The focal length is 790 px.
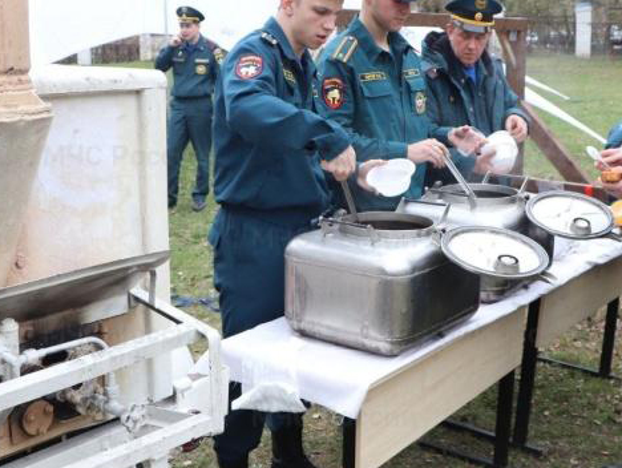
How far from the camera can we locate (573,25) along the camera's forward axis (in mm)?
26197

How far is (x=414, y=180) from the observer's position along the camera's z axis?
135 inches

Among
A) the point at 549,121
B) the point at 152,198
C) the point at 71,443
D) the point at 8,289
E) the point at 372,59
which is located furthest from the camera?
the point at 549,121

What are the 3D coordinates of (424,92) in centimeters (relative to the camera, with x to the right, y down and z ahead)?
(51, -64, 352)

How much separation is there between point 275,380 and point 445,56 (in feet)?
7.44

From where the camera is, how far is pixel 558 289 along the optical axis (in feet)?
11.0

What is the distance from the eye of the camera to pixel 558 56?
1028 inches

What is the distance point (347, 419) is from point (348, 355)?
0.66 feet

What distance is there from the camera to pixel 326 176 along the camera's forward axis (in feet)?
9.72

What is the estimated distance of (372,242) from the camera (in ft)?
7.61

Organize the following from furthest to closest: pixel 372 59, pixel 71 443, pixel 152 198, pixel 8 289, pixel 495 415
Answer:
1. pixel 495 415
2. pixel 372 59
3. pixel 152 198
4. pixel 71 443
5. pixel 8 289

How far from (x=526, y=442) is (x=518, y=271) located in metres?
1.74

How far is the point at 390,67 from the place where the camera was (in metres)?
3.29

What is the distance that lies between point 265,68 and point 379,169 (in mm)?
490

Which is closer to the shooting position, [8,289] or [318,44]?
[8,289]

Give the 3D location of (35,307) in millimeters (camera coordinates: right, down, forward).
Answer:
(-652, 173, 1946)

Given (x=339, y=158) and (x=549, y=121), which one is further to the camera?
(x=549, y=121)

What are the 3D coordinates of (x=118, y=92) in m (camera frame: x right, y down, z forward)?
(-0.56, -0.42, 2.36)

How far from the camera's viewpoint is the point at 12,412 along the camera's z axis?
81.1 inches

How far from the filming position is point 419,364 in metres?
2.49

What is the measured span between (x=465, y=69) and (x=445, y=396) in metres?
1.98

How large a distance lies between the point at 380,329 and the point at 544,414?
2.16 metres

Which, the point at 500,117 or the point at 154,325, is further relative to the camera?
the point at 500,117
